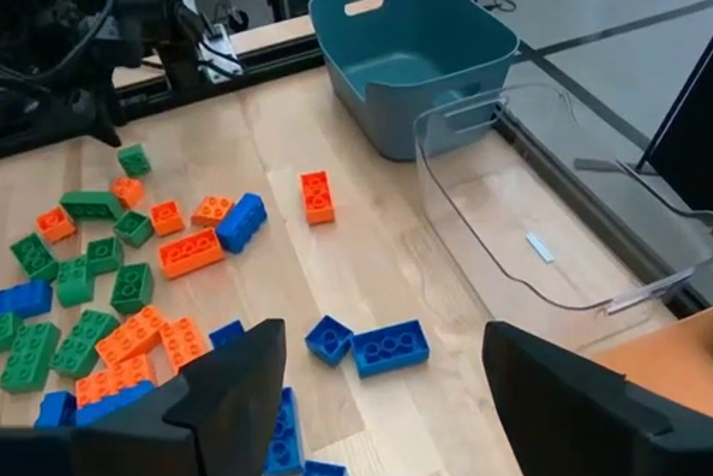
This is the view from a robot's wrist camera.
The side-to-side move that centers the gripper on the green block at (23, 379) is 30.5 centimeters left.
Compared with the fingertips, the orange block at (189, 253) sits off to the side by 17.8 centimeters left.
From the fingertips, the distance to the blue block at (390, 346) comes to 30.9 centimeters.
To bring the jaws onto the green block at (23, 379) vertically in the wrist view, the gripper should travel 19.3 centimeters down.
For the fingertips to be even with the orange block at (189, 253), the arm must advance 36.1 centimeters.
